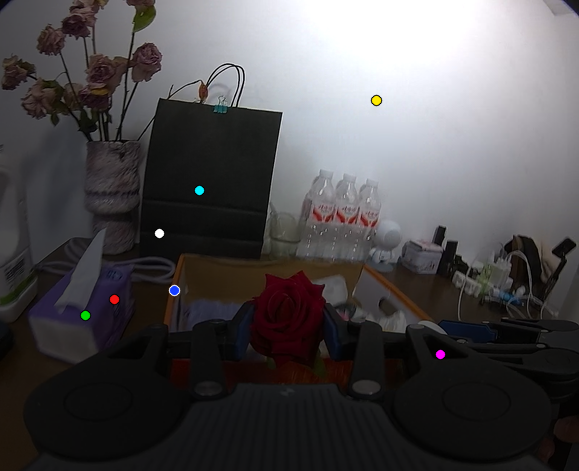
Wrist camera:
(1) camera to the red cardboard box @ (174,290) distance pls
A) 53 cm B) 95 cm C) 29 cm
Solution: C
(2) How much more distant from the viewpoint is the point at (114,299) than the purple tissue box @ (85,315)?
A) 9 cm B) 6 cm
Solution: B
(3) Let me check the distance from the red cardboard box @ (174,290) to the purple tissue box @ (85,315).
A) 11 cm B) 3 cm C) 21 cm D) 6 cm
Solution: A
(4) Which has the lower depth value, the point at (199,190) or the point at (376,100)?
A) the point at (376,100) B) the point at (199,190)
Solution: B
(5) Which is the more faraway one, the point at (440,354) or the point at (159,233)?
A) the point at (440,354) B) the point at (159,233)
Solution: B
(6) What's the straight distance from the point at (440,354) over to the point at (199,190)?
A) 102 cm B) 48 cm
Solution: B
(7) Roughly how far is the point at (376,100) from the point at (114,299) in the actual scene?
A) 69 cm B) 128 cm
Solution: A
